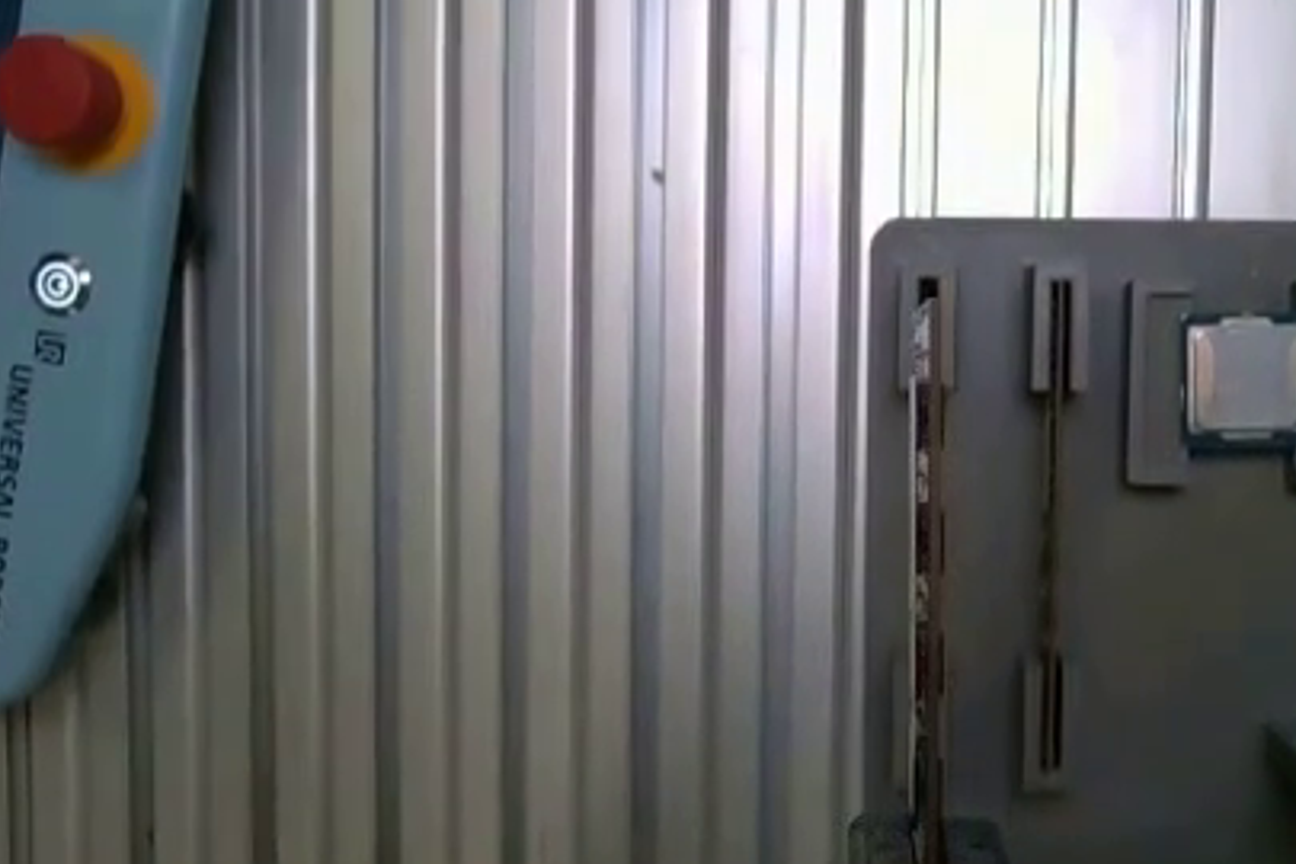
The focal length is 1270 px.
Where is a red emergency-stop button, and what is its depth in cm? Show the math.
Location: (59, 100)
Edge pixels: (32, 144), (81, 47)
Apparent span = sqrt((81 - 32)**2 + (144 - 47)**2) = 109 px
Physical span ~ 2.8 cm
Distance from the camera = focal length * physical span / apparent span = 1270 * 2.8 / 109 = 32.6 cm
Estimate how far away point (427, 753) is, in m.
0.39
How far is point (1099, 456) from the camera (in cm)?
36.1
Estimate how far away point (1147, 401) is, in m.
0.35
